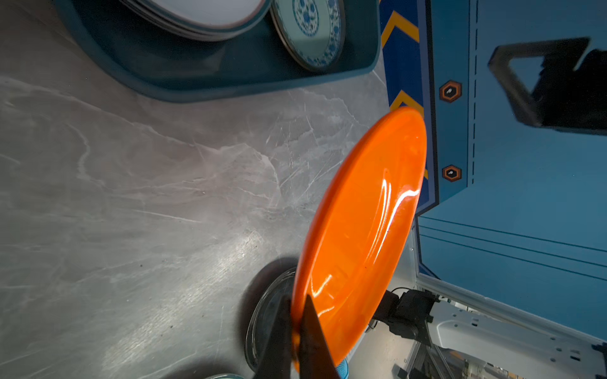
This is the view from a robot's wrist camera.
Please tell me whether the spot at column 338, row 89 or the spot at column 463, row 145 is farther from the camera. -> Comparing how far the spot at column 338, row 89 and the spot at column 463, row 145 are from the camera, the farther is the spot at column 463, row 145.
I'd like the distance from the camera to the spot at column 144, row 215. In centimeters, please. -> The spot at column 144, row 215 lies at roughly 20.3 cm from the camera.
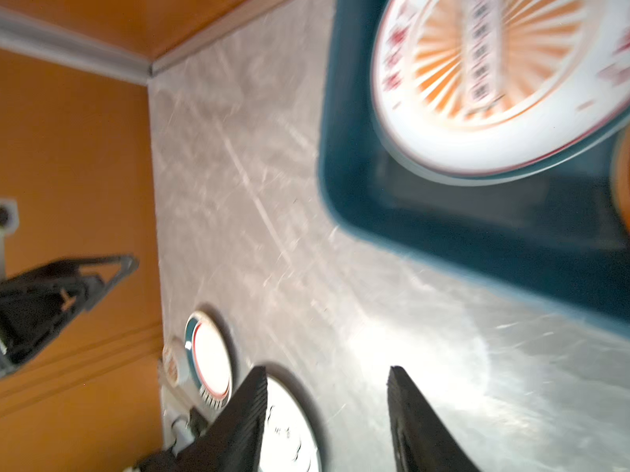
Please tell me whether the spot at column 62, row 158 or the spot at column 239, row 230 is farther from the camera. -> Comparing how far the spot at column 62, row 158 and the spot at column 239, row 230 are from the camera, the farther is the spot at column 62, row 158.
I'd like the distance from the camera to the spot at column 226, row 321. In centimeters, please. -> The spot at column 226, row 321 lies at roughly 50.9 cm from the camera.
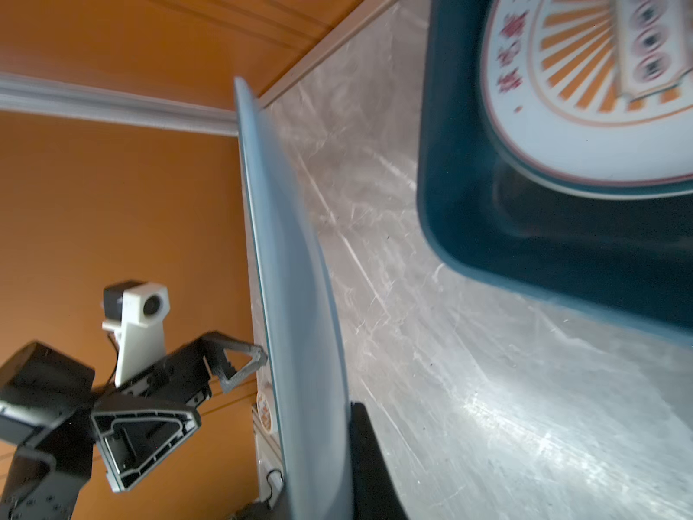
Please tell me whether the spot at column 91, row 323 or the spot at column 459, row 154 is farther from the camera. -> Comparing how far the spot at column 91, row 323 and the spot at column 459, row 154 are from the camera, the farther is the spot at column 91, row 323.
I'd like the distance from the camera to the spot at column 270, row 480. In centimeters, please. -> The spot at column 270, row 480 lies at roughly 77.8 cm from the camera.
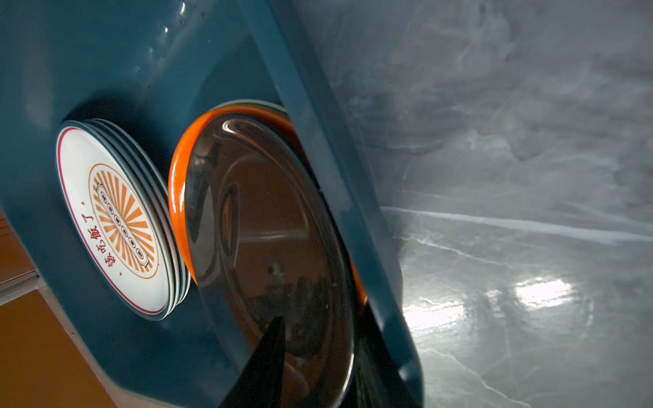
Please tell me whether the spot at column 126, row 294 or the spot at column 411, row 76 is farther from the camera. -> Comparing how far the spot at column 126, row 294 and the spot at column 411, row 76 are from the camera, the farther is the spot at column 126, row 294.
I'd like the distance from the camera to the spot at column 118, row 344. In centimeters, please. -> The spot at column 118, row 344 lies at roughly 26.0 cm from the camera.
